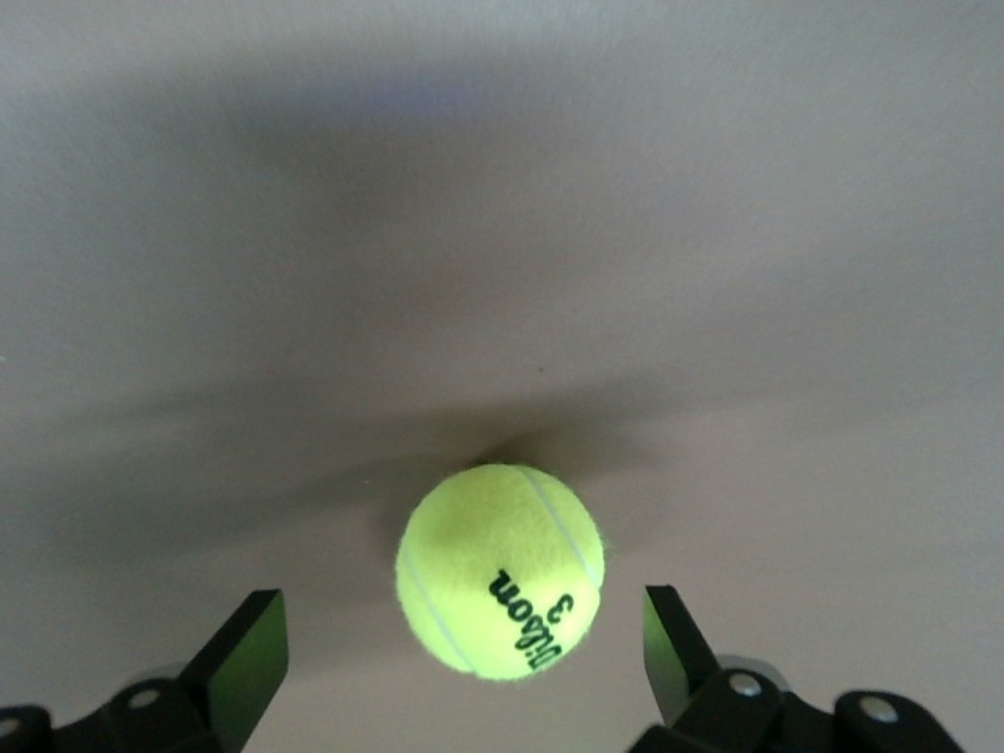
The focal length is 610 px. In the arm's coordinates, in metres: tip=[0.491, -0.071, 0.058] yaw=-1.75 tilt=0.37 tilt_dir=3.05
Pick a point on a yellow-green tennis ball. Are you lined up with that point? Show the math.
Yellow-green tennis ball: pixel (499, 556)
Spot straight below the gripper: (466, 557)
Gap right in the image ≈ 0.010 m
Gap up in the image ≈ 0.000 m
Image right, in the arm's axes = (cos(yaw), sin(yaw)) = (cos(-1.75), sin(-1.75)) = (-0.178, -0.984)
Image up, in the arm's axes = (-sin(yaw), cos(yaw)) = (0.984, -0.178)
Move = gap right × image right + gap up × image up = 0.010 × (-0.178, -0.984) + 0.000 × (0.984, -0.178) = (-0.002, -0.010) m
New position = tip + move = (0.491, -0.071) + (-0.002, -0.010) = (0.489, -0.081) m
Distance to move = √((-0.002)² + (-0.010)²) = 0.010 m
Lined up (within 0.02 m)? 0.010 < 0.02, so yes
